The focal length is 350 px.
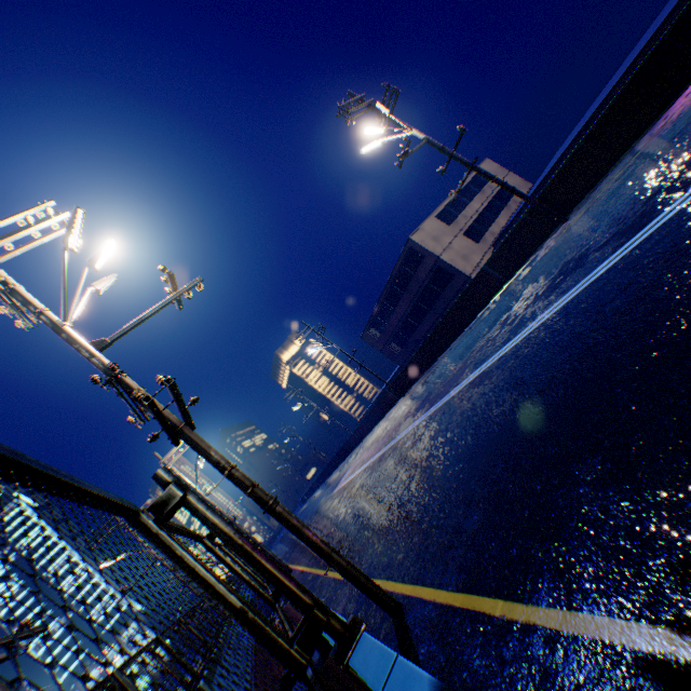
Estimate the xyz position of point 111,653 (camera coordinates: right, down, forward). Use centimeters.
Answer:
(-4176, 5506, 6172)

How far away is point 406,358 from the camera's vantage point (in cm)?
4025

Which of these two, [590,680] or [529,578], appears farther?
[529,578]

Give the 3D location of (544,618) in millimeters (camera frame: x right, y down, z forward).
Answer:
(1466, 2007, 2543)

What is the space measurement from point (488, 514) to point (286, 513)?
2.71 m

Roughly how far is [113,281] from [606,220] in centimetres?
1099

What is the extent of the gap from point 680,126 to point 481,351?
6720mm

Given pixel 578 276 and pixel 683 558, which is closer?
pixel 683 558

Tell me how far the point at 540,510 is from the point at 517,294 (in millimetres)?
9822

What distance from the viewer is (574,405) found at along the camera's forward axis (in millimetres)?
4039

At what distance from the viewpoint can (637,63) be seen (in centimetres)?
1630

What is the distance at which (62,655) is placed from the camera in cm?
6028

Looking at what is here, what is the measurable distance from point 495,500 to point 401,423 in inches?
512

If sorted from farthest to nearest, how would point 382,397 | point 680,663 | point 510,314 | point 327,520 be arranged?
point 382,397, point 327,520, point 510,314, point 680,663

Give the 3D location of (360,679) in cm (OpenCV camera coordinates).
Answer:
(6, 148, 153)

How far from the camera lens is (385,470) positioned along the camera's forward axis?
1245 cm

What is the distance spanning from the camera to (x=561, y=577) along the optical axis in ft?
8.66

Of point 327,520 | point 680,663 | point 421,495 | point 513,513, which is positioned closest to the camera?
point 680,663

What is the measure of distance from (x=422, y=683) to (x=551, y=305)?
7.94m

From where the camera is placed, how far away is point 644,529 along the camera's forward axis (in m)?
2.30

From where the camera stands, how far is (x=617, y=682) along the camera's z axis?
1874mm

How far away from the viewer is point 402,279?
33.6m

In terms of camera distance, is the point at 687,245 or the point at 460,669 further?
the point at 687,245
